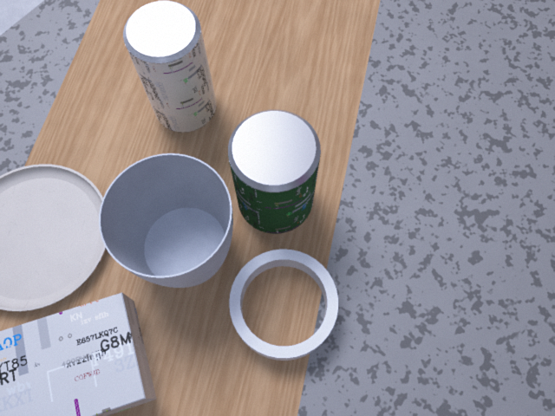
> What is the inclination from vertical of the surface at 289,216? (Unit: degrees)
~0 deg
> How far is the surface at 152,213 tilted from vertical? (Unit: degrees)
~12 deg
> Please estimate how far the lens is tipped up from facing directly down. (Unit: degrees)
~21 deg
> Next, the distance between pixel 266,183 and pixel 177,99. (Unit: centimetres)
~14.3cm
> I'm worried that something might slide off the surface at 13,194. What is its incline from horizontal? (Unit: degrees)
~0 deg
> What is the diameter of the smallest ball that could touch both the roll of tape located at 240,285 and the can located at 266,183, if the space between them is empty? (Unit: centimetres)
~2.1cm
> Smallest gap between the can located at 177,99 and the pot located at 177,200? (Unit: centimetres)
~7.1cm
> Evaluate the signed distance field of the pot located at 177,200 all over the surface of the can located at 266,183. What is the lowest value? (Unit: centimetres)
~0.9cm
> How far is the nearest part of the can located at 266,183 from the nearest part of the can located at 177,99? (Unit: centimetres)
~7.4cm
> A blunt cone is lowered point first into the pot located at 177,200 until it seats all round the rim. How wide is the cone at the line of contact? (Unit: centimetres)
~10.2cm
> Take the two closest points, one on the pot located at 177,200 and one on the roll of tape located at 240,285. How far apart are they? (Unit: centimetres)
~1.7cm
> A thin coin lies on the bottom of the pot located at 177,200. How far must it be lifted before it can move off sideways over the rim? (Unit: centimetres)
~8.9cm
